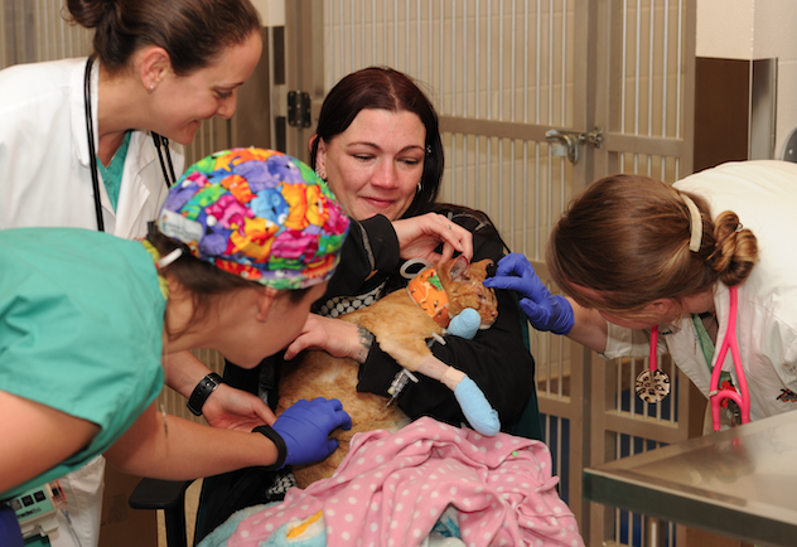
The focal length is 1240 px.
estimated width of the colorful surgical cap at pixel column 256, row 218: 0.2 m.
viewer distance to the purple nitrile glove at pixel column 532, row 294: 2.0 m.
the purple nitrile glove at pixel column 532, row 294 ↔ the metal latch on cage at pixel column 571, row 141 distance: 0.6 m.
